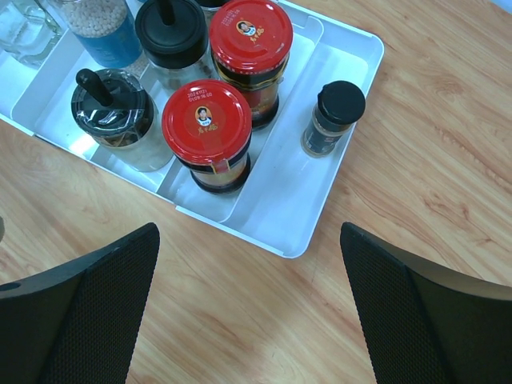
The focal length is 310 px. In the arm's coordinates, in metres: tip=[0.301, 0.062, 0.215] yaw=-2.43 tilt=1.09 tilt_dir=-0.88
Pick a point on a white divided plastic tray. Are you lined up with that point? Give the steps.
White divided plastic tray: at (279, 184)
Spot straight below the gripper: (245, 248)
Offset right in the picture ≈ 0.039 m
Offset up in the picture ≈ 0.073 m
Picture right, in the arm's axes = (cos(yaw), sin(yaw)) = (cos(-2.43), sin(-2.43)) = (-0.757, -0.653)
Picture up, in the arm's axes = (-sin(yaw), cos(yaw)) = (0.653, -0.757)
Move = offset right × picture right + offset up × picture up = 0.039 × (-0.757, -0.653) + 0.073 × (0.653, -0.757) = (0.018, -0.081) m
Goal = tip + move = (0.301, 0.062) + (0.018, -0.081) = (0.319, -0.019) m
Length of the move = √(0.018² + (-0.081)²) = 0.083 m
Lined up (within 0.02 m)? 0.083 ≥ 0.02, so no
